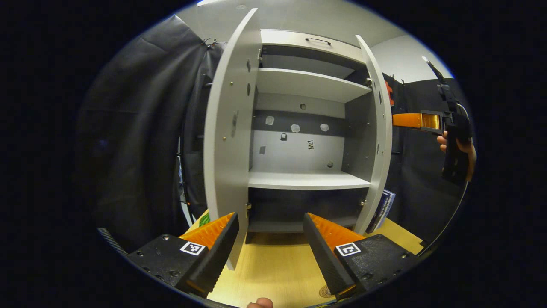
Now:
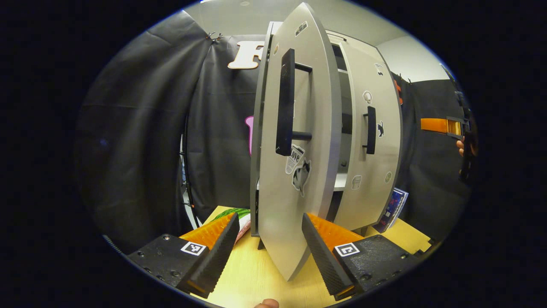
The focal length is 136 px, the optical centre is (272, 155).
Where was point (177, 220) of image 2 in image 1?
[174, 217]
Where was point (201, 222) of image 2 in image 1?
[196, 219]
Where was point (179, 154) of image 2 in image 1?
[176, 155]
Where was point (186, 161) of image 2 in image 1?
[183, 162]
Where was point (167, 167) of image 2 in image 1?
[165, 167]
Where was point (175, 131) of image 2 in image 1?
[173, 134]
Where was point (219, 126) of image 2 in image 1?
hidden
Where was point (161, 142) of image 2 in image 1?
[160, 143]
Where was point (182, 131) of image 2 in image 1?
[179, 134]
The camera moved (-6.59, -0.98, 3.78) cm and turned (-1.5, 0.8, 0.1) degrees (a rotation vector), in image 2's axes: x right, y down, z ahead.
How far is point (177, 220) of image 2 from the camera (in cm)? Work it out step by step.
In image 1: (174, 217)
Lens distortion: too large to triangulate
Depth by eye ~ 53.3 cm
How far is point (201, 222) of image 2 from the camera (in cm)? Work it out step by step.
In image 1: (196, 219)
Lens distortion: too large to triangulate
Depth by eye ~ 72.1 cm
